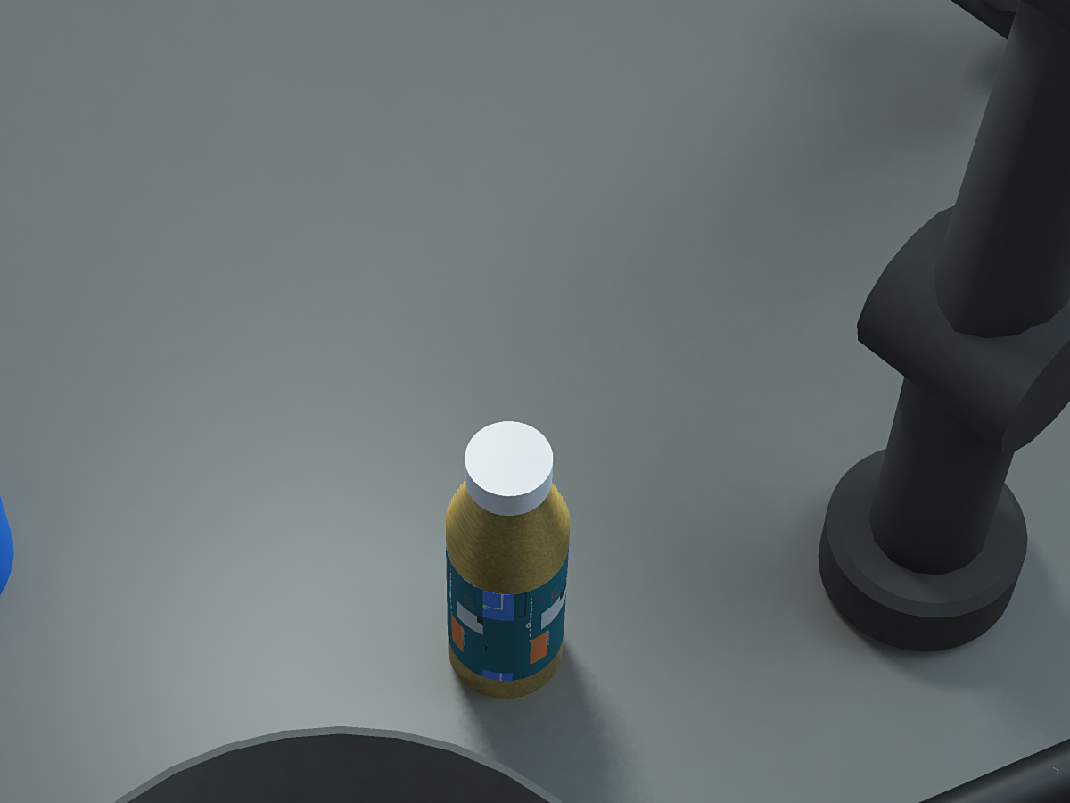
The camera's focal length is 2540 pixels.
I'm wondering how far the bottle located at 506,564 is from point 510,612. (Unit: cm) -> 3.2 centimeters
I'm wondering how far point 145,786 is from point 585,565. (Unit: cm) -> 20.2 centimeters
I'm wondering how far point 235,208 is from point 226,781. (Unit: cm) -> 28.8 centimeters
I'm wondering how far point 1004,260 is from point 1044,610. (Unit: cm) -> 23.2 centimeters
